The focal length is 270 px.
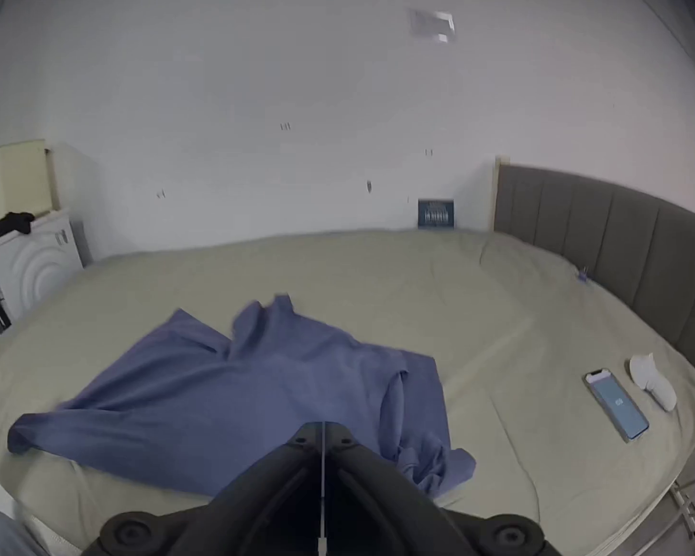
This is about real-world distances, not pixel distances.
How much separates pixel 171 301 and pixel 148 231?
846mm

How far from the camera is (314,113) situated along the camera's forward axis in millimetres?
1004

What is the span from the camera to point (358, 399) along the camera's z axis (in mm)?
300

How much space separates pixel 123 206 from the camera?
3.460 ft

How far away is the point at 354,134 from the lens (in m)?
1.051

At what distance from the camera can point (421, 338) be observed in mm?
434

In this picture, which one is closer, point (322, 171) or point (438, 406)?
point (438, 406)

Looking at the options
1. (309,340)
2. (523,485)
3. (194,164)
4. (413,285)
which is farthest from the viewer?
(194,164)

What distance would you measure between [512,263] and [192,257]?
109.4 cm

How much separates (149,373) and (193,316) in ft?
0.632

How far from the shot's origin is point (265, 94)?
3.116ft

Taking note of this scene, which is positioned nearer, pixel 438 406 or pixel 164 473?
pixel 164 473

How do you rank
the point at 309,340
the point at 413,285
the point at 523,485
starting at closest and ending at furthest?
1. the point at 523,485
2. the point at 309,340
3. the point at 413,285

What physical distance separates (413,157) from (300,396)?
109.4 cm

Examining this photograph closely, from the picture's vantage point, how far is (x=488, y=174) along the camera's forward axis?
113.7 cm

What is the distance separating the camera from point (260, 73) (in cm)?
90.9

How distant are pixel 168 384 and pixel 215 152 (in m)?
1.055

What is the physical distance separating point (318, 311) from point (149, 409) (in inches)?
13.43

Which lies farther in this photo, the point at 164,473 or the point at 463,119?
the point at 463,119

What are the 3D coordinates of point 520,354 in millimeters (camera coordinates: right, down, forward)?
(285, 116, 376)

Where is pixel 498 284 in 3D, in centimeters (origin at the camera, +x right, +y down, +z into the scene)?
(36.0, 0.9, 59.1)

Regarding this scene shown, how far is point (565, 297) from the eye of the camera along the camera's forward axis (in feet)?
1.673

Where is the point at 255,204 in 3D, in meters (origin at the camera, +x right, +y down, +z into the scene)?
(-0.400, -0.332, 1.130)
